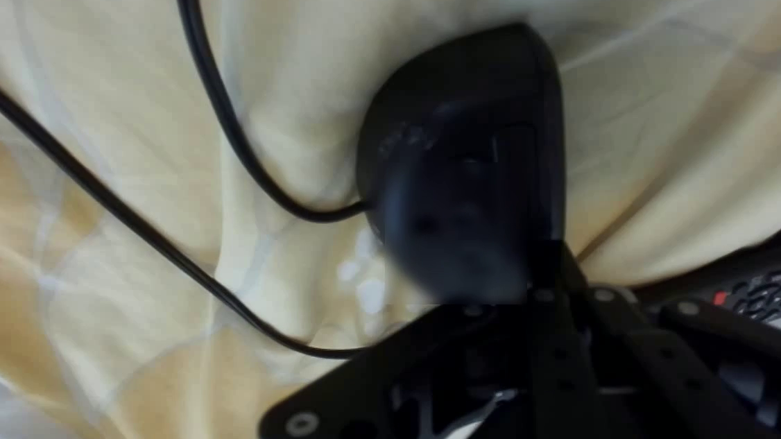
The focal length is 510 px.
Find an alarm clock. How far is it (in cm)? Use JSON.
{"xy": [457, 141], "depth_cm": 14.3}
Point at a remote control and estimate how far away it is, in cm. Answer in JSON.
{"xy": [777, 281], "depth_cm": 22.4}
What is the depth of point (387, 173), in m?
0.152
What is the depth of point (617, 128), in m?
0.186
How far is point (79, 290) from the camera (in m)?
0.197
